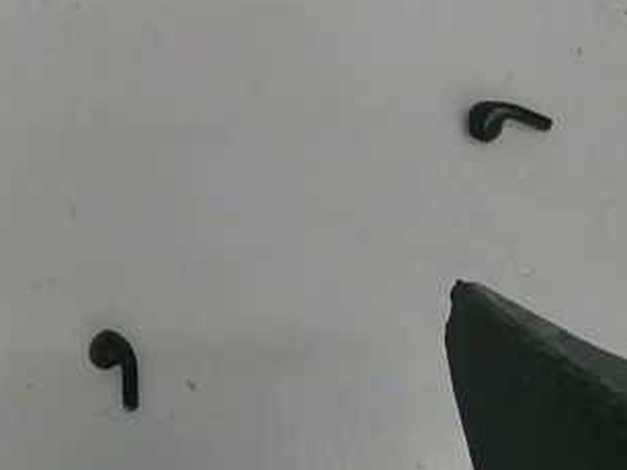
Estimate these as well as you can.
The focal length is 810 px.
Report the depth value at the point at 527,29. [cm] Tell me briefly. From where the picture was taken, the point at 527,29 is about 34.7 cm away.
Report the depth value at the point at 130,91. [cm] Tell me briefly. From where the picture was taken, the point at 130,91 is about 34.4 cm away.
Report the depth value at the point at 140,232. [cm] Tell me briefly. From where the picture was taken, the point at 140,232 is about 32.8 cm away.
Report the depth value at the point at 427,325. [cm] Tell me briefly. From where the picture was taken, the point at 427,325 is about 31.5 cm away.
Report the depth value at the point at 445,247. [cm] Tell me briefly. From where the picture was taken, the point at 445,247 is about 32.3 cm away.
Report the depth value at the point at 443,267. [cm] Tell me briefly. From where the picture was taken, the point at 443,267 is about 32.1 cm away.
